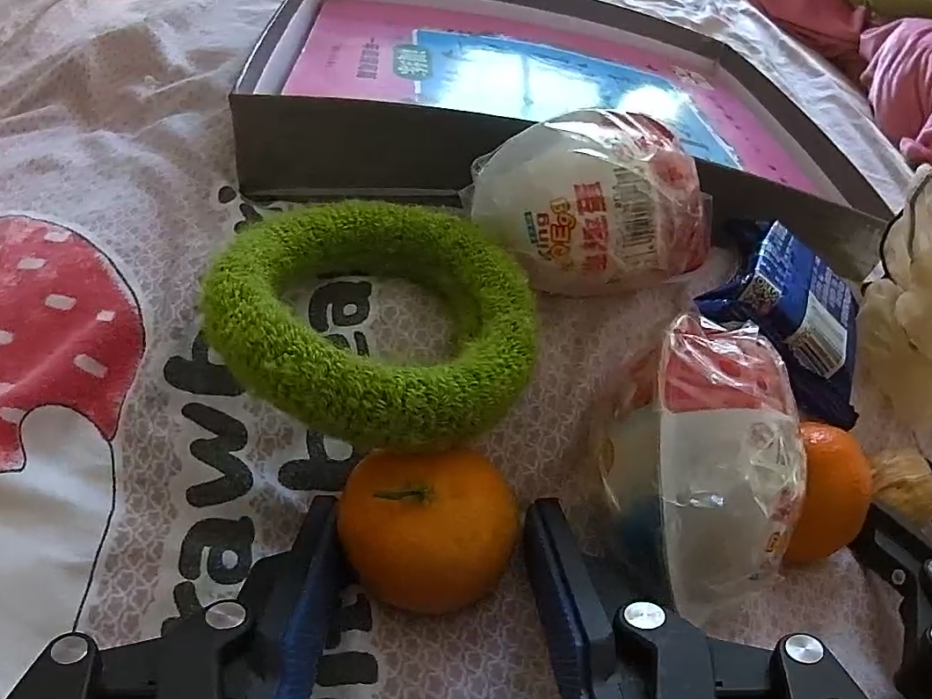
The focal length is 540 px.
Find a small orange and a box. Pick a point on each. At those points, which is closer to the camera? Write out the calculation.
Small orange: at (428, 524), depth ≈ 9.7 cm
Box: at (384, 76), depth ≈ 22.4 cm
Depths: 9.7 < 22.4
Answer: small orange
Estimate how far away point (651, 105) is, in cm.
26.3
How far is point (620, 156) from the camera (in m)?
0.125
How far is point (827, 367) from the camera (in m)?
0.144
